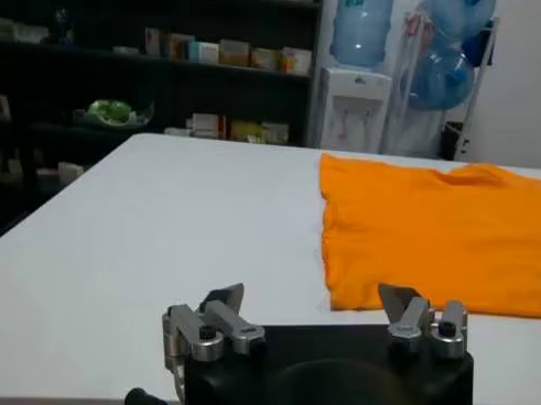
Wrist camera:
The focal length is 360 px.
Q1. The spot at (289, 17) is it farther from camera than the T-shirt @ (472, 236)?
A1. Yes

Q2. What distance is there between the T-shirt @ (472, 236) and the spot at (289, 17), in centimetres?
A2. 171.9 centimetres

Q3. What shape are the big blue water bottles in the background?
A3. They are roughly cylindrical.

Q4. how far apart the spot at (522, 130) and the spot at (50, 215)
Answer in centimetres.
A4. 246.8 centimetres

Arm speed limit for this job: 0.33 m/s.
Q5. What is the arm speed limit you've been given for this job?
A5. The arm speed limit is 0.33 m/s.

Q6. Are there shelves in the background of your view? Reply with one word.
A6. Yes

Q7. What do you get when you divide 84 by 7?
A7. 84 divided by 7 is 12.

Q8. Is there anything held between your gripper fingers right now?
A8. No, they're empty.

